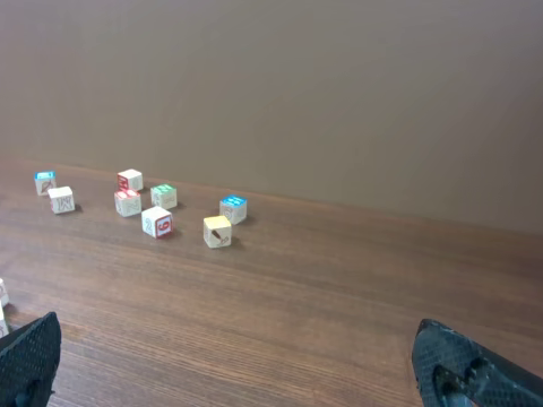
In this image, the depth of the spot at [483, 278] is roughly 46.9 centimeters.
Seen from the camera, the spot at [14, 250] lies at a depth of 42.8 centimeters.
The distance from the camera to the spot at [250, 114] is 59.6 centimeters.
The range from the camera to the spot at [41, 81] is 64.2 centimeters.
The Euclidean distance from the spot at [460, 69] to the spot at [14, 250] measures 63.1 centimeters.
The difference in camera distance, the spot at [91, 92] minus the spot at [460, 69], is 11.4 centimeters.
